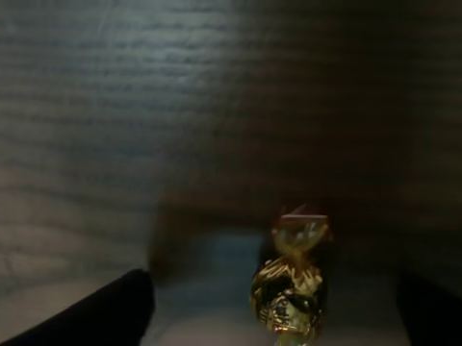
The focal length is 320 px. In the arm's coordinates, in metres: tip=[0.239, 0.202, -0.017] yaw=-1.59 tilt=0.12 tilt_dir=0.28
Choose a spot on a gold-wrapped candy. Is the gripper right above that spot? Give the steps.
Gold-wrapped candy: at (288, 287)
Where the gripper would land: (280, 272)
Gap right in the picture: about 0.002 m
Gap up in the picture: about 0.000 m
Picture right, in the arm's axes = (cos(yaw), sin(yaw)) = (cos(-1.59), sin(-1.59)) = (-0.019, -1.000)
Picture up, in the arm's axes = (-sin(yaw), cos(yaw)) = (1.000, -0.019)
Move = gap right * picture right + gap up * picture up = 0.002 * (-0.019, -1.000) + 0.000 * (1.000, -0.019) = (0.000, -0.002) m
Target = tip + move = (0.239, 0.202) + (0.000, -0.002) = (0.239, 0.200) m
Distance to move = sqrt(0.000^2 + (-0.002)^2) = 0.002 m
Lined up (within 0.02 m)? 0.002 < 0.02, so yes
